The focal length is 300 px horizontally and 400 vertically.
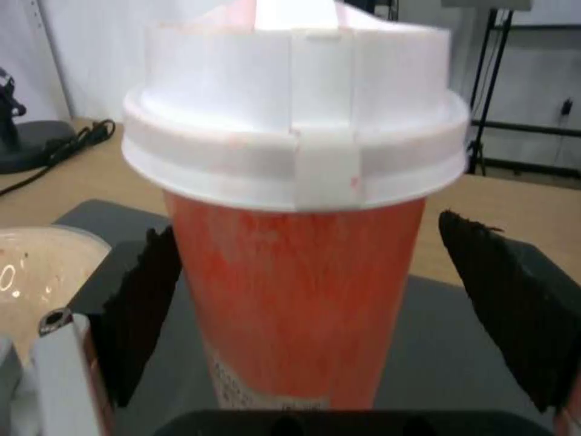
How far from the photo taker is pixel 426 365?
218 millimetres

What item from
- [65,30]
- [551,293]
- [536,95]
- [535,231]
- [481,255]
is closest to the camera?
[551,293]

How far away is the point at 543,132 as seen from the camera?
2290 millimetres

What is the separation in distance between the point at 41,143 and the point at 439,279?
62.0 cm

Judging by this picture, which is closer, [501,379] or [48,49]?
[501,379]

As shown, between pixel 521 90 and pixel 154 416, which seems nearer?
pixel 154 416

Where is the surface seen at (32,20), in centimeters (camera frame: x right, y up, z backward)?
(-53.8, 30.5, -60.7)

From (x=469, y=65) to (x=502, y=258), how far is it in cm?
279.5

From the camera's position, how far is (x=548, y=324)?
0.245ft

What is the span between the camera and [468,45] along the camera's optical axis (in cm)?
229.6

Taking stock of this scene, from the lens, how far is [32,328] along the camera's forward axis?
0.679 ft

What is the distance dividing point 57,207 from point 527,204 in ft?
2.071

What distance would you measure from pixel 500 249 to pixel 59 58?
2.830ft

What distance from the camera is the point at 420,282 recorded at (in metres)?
0.275

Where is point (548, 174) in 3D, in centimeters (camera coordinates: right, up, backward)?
(210.5, 26.1, -238.1)

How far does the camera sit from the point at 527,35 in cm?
212.5

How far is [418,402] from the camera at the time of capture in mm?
200
